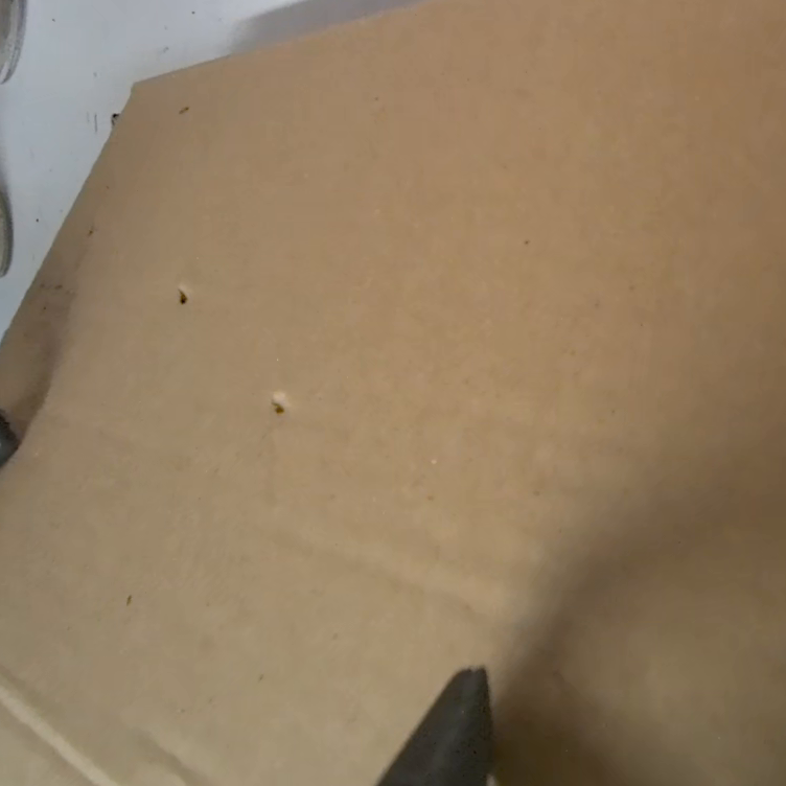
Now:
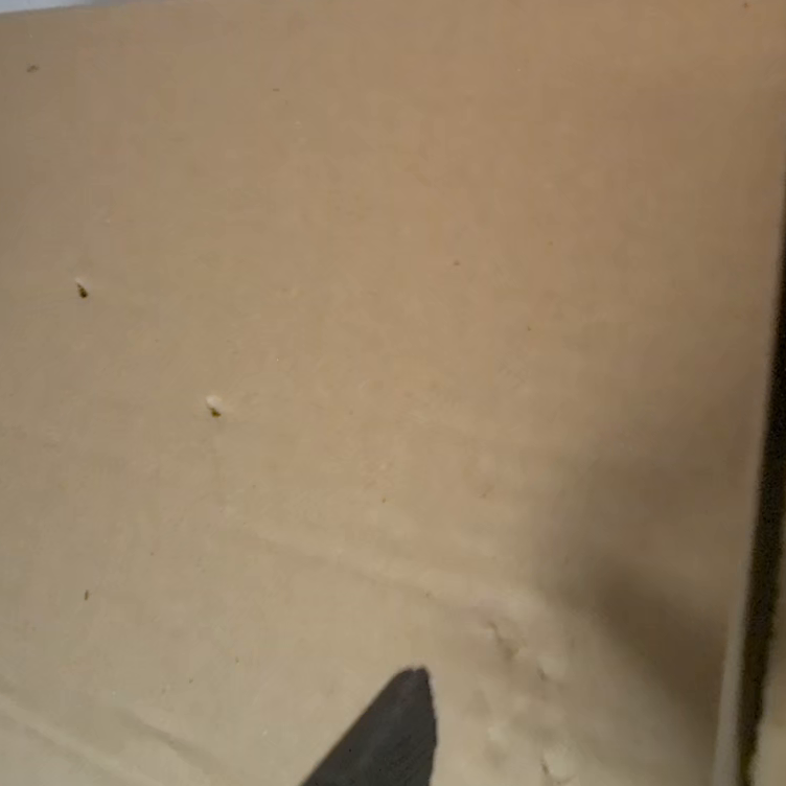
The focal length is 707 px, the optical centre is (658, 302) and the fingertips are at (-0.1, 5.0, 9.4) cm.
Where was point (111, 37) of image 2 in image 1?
[249, 74]
